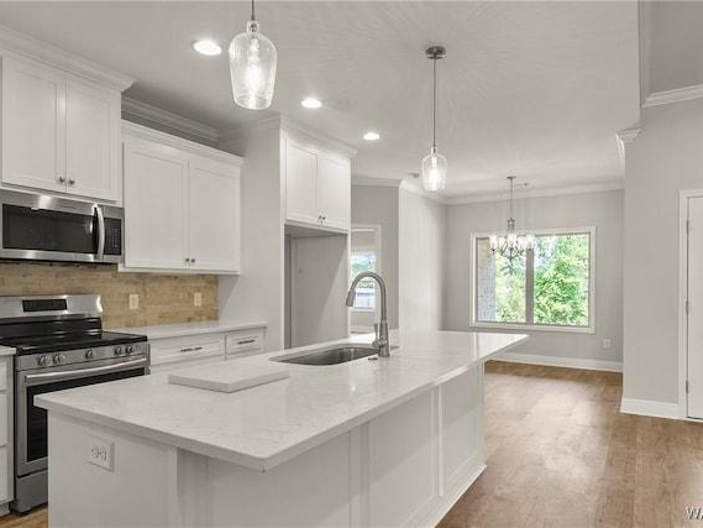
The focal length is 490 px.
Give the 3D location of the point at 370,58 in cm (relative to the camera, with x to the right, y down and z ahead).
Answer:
(11, -123, 293)

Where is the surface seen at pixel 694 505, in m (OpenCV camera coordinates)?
(1.87, 1.31, 2.67)

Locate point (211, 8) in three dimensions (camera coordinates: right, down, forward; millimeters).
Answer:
(-678, -1241, 2361)

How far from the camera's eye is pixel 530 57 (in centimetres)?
294

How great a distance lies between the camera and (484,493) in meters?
2.79

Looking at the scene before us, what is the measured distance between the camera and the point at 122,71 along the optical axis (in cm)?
305

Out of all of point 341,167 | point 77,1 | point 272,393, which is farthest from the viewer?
point 341,167

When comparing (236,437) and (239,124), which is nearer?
(236,437)

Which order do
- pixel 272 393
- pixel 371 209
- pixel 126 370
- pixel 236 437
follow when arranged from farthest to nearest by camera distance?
pixel 371 209 → pixel 126 370 → pixel 272 393 → pixel 236 437

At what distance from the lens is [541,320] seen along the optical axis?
726 cm

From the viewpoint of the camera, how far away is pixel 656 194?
14.0ft

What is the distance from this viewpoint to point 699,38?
3169 mm

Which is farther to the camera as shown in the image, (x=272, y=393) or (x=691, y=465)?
(x=691, y=465)

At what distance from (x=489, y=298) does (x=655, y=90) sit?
4.15 meters

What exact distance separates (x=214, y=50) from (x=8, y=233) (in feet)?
4.92

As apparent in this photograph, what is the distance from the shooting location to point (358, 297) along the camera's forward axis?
7028 mm

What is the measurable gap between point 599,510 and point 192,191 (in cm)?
332

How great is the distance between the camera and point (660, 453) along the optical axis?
341 centimetres

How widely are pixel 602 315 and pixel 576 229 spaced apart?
1256 millimetres

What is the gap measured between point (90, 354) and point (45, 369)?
24 centimetres

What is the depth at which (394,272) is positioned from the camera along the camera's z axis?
643cm

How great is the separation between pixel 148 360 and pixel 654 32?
12.4ft

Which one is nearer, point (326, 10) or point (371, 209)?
point (326, 10)
